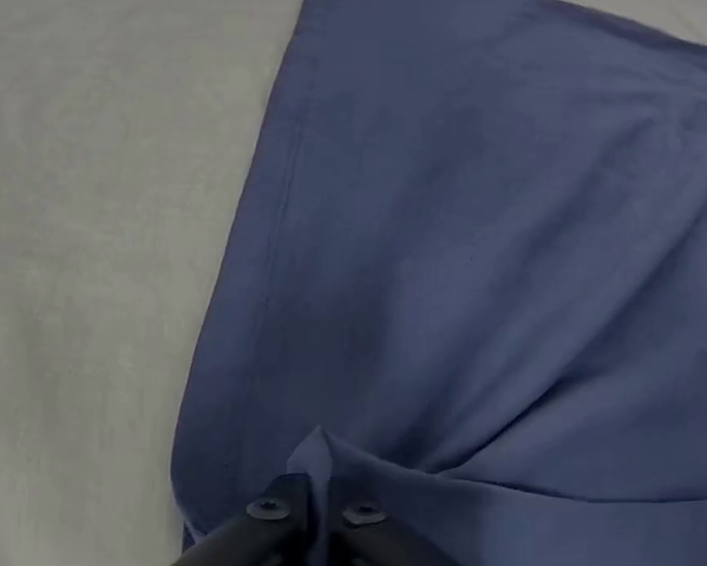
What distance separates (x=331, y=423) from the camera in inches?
5.69

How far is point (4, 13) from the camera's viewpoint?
269mm

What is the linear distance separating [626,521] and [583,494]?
22 millimetres

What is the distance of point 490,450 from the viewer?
0.147 m

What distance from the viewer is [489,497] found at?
13.6 centimetres

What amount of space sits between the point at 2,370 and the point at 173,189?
0.101 meters

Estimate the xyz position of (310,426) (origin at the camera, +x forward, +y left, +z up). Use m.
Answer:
(0.142, 0.013, -0.046)

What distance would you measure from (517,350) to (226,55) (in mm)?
222

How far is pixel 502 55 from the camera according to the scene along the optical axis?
287 mm

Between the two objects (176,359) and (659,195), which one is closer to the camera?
(176,359)

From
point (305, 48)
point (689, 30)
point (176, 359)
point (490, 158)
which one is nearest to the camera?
point (176, 359)

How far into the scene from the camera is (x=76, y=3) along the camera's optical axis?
0.279m

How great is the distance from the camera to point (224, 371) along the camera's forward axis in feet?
0.482

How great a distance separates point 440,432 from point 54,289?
149mm

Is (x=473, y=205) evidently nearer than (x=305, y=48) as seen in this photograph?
Yes

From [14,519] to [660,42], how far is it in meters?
0.574

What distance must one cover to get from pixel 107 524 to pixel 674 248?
0.910ft

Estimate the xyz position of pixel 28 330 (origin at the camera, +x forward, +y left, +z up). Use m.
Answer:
(0.139, 0.116, -0.018)

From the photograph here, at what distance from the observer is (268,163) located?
201 millimetres

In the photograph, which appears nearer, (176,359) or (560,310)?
(176,359)

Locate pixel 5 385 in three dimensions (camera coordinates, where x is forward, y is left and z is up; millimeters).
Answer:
(126, 118, -36)

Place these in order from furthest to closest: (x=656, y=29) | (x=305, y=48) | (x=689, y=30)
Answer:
(x=689, y=30) > (x=656, y=29) > (x=305, y=48)

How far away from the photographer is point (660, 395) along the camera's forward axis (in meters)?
0.165
